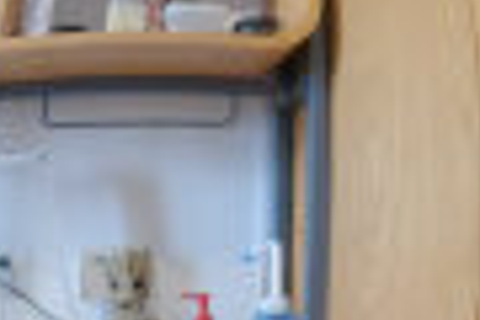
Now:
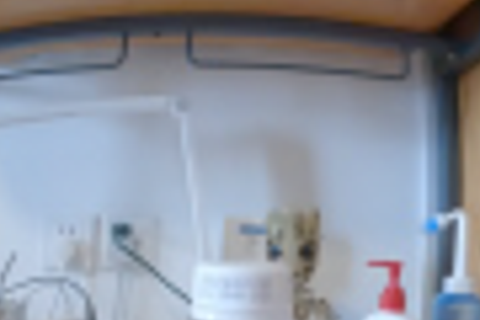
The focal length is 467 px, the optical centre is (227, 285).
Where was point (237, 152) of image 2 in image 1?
[94, 191]
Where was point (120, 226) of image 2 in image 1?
[1, 259]
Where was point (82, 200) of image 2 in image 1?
out of view
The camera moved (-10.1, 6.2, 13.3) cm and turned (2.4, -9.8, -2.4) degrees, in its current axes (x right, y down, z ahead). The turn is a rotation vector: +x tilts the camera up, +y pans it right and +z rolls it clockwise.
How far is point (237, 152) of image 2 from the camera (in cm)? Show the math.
In image 1: (94, 191)
Lens distortion: too large to triangulate
Depth by eye ≈ 66.8 cm
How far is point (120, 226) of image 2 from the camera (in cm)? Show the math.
In image 1: (1, 259)
Lens distortion: too large to triangulate
Depth by eye ≈ 67.0 cm
